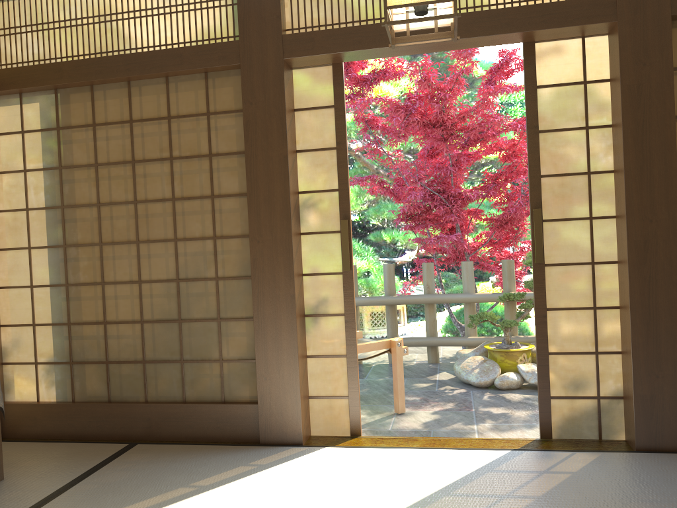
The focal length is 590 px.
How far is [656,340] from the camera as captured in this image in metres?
3.02

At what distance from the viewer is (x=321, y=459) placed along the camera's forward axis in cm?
314

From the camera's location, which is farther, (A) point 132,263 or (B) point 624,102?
(A) point 132,263

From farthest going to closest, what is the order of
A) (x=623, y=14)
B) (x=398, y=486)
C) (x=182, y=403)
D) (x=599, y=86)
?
(x=182, y=403)
(x=599, y=86)
(x=623, y=14)
(x=398, y=486)

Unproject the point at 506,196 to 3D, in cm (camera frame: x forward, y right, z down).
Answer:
(677, 193, -66)

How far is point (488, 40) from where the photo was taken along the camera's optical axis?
3217mm

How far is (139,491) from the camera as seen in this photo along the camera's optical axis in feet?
9.31

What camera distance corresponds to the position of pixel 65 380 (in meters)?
3.77

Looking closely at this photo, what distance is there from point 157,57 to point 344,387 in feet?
7.46

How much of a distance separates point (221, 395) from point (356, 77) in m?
4.29

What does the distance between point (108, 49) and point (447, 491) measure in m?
3.21

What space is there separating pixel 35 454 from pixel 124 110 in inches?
83.8

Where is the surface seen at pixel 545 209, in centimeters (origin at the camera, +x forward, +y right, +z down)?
(330, 116, -25)

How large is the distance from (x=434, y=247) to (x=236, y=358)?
3481 millimetres

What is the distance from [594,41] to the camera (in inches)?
127

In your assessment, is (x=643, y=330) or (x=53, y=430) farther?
(x=53, y=430)

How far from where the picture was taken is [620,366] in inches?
128

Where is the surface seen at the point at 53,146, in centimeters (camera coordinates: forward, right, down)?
(375, -182, -69)

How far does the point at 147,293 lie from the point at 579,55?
2.89 meters

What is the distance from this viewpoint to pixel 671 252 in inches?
118

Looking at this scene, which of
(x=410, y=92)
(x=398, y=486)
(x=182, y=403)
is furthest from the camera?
(x=410, y=92)

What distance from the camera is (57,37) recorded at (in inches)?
147

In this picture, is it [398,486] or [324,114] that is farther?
[324,114]
